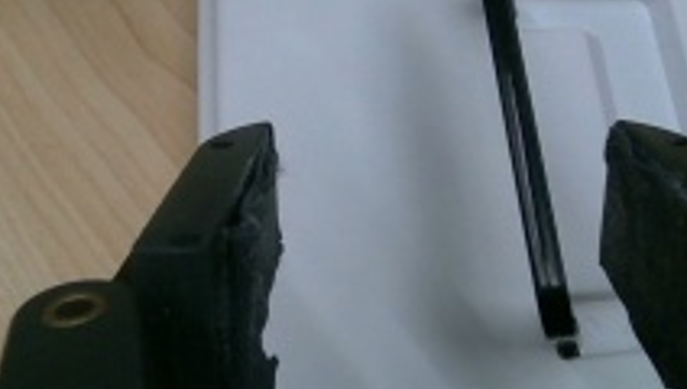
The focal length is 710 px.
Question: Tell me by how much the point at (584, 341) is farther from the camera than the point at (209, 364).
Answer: 4.1 inches

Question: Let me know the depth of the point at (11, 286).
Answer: 7.6 inches

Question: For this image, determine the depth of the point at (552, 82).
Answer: 8.2 inches

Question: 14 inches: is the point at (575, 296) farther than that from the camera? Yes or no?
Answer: no

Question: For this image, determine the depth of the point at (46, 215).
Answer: 7.9 inches

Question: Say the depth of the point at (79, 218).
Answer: 7.9 inches

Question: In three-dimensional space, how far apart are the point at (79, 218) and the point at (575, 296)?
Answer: 5.4 inches

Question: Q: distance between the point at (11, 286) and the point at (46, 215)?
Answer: 0.8 inches

